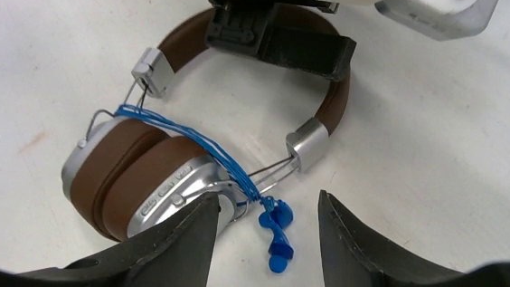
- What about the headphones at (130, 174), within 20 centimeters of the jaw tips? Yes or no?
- yes
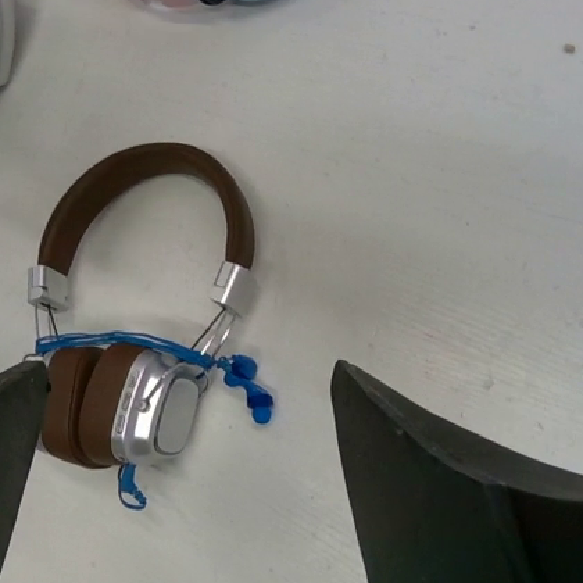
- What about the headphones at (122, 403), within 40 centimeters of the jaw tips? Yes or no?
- yes
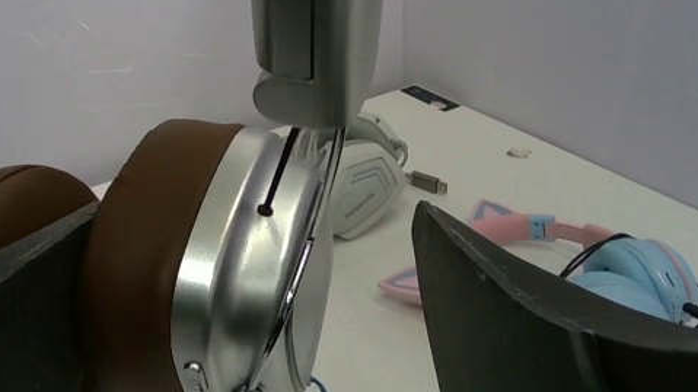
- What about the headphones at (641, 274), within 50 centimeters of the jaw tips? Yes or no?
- yes
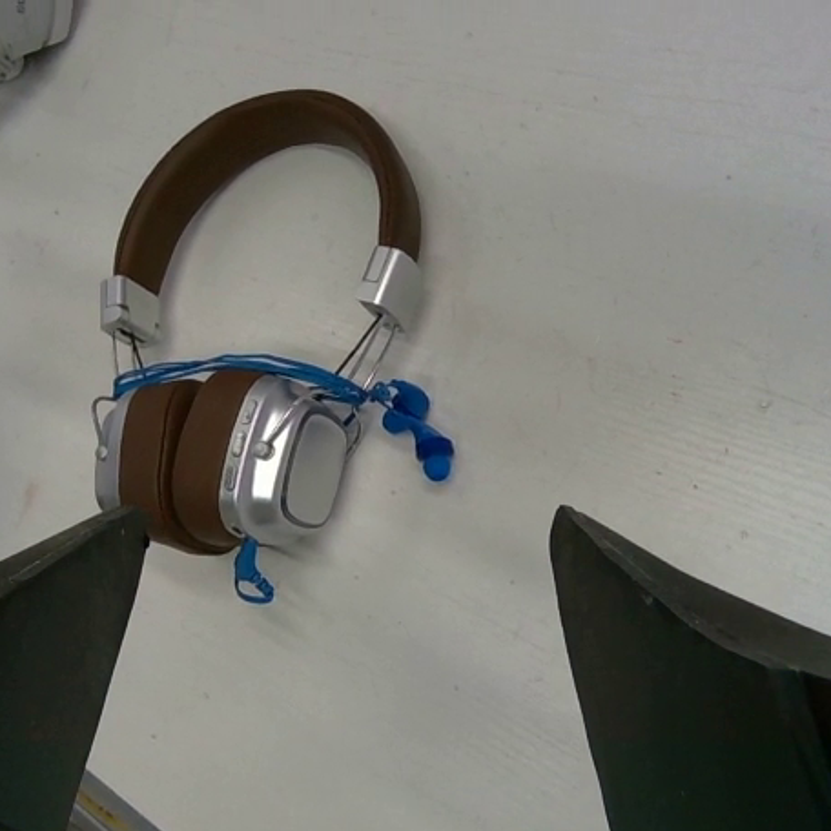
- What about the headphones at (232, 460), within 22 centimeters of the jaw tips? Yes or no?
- yes
